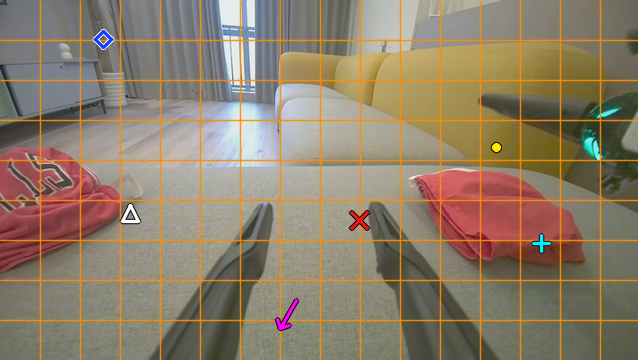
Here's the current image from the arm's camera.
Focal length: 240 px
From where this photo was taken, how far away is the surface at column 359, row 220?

Around 0.30 m.

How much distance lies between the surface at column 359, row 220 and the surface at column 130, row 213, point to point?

Around 0.28 m.

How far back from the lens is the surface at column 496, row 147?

Around 0.72 m.

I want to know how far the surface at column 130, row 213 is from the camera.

Around 0.29 m.

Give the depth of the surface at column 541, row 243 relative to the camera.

Around 0.23 m.

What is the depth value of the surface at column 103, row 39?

Around 2.41 m.

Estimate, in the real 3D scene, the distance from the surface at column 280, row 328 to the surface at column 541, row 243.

Around 0.25 m.

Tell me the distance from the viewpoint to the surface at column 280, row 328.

Around 0.18 m.

